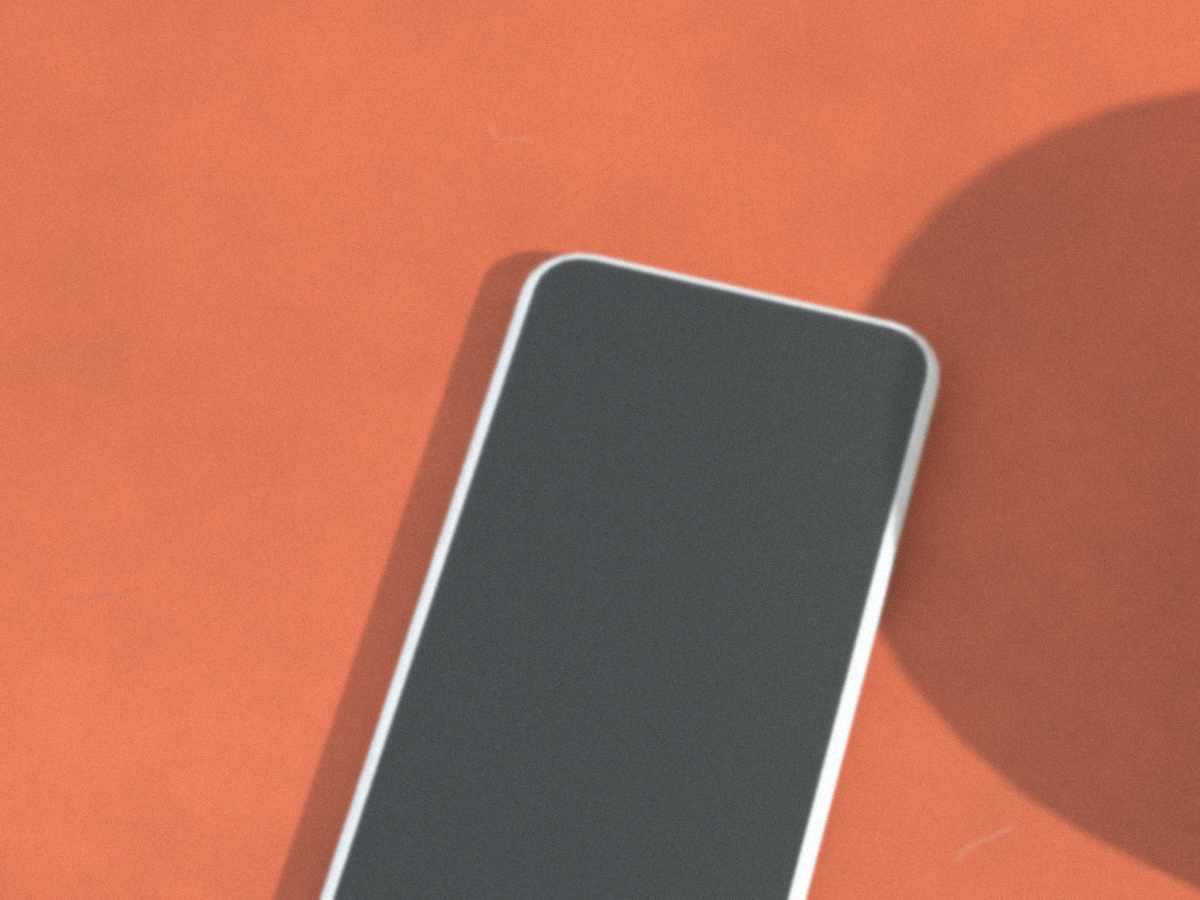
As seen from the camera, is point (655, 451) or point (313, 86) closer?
point (655, 451)

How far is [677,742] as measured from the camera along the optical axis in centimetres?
67.7

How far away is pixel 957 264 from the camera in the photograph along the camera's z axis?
0.738 metres

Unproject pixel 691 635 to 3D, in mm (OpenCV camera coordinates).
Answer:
(15, 30, 687)

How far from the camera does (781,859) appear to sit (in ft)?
2.184

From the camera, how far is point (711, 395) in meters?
0.713

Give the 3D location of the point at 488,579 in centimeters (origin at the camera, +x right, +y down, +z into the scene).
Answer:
(-1.8, 2.1, 69.2)

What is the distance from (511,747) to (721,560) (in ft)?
0.162

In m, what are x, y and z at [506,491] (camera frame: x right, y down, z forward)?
(-0.016, 0.007, 0.701)

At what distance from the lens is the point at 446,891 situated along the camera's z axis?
2.170 ft

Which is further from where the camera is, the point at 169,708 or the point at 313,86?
the point at 313,86

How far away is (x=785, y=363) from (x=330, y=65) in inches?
4.16

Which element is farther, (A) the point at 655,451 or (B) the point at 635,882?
(A) the point at 655,451

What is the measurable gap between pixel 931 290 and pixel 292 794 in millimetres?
147

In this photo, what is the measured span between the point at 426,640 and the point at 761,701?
55 mm

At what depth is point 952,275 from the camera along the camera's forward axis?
0.737 meters

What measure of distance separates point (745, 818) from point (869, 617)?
0.141ft

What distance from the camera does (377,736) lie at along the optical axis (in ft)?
2.222

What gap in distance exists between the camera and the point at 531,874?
66.3 centimetres

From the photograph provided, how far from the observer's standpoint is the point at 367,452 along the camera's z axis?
2.345 feet

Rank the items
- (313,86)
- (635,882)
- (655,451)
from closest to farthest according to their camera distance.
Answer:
(635,882) < (655,451) < (313,86)

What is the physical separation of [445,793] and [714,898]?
1.82 inches

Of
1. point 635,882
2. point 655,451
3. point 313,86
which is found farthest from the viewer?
point 313,86
